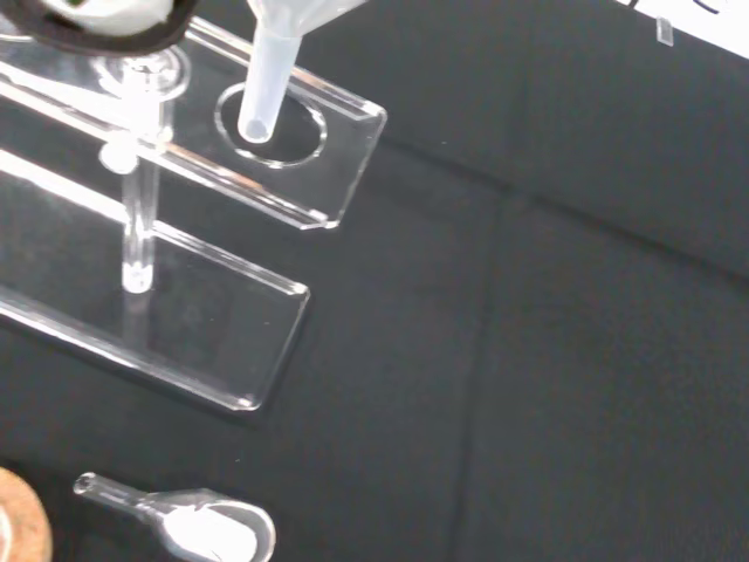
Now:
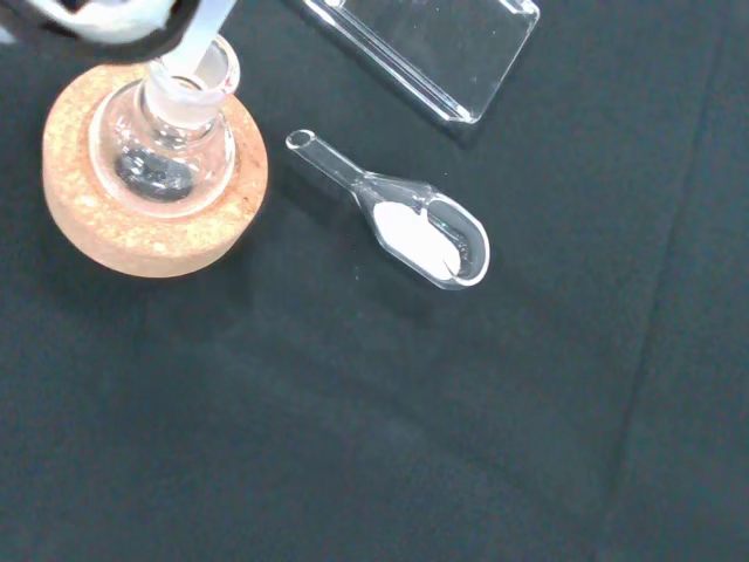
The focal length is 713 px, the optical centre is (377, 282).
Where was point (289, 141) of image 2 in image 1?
[76, 486]
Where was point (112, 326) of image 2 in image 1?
out of view
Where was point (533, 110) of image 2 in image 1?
[315, 375]
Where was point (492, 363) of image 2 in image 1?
out of view
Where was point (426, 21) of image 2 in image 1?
[206, 330]
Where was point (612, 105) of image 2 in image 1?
[392, 346]
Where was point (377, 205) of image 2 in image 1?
[166, 517]
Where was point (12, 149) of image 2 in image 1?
out of view
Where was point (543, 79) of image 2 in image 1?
[322, 343]
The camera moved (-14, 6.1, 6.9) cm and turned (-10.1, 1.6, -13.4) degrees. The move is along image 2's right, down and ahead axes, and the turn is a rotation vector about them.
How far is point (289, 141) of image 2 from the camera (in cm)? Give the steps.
In image 1: (76, 486)
Lens distortion: small
Without the rotation = (76, 486) rotated by (10.1, -1.6, 13.4) degrees = (36, 282)
Parallax in x = 36 - 289 = -253 px
Pixels from centre = 36 - 377 = -341 px
Depth = (focal length × move right - pixels from centre × move ahead) / parallax = (713 × (-14) - (-341) × 6.9) / (-253) = (-9982 - (-2352.9)) / (-253) = -7629.1 / (-253) = 30.2 cm
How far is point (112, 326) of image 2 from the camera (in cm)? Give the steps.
In image 1: out of view, so can't triangulate
Estimated depth ≈ 26.6 cm
